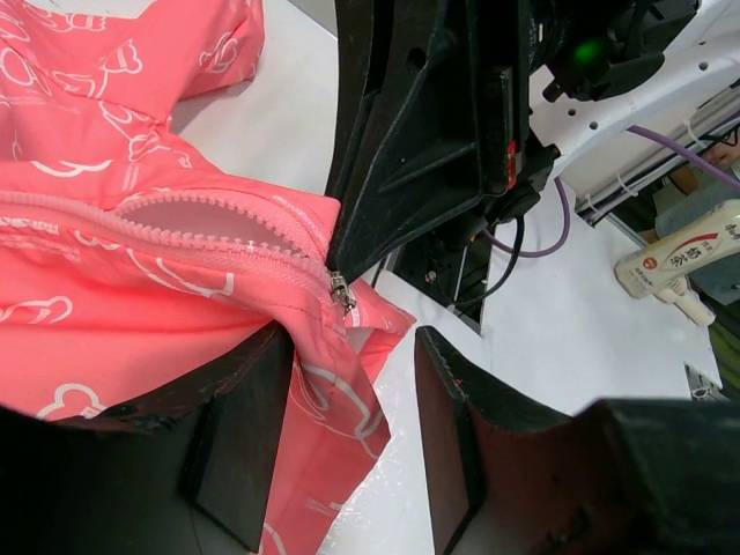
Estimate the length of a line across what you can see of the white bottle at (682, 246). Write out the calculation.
Real size ≈ 5.7 cm
Opposite edges: (674, 232), (694, 268)
Size in pixels = √((694 − 674)² + (268 − 232)²) = 41 px
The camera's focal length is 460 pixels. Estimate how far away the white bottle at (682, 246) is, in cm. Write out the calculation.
Depth = focal length × real size ÷ size in pixels = 460 × 5.7 ÷ 41 = 64.0 cm
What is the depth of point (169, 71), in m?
0.35
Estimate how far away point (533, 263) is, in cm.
59.7
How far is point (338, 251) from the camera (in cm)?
15.5
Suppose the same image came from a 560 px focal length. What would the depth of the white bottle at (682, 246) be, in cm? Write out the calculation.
Depth = focal length × real size ÷ size in pixels = 560 × 5.7 ÷ 41 = 77.9 cm
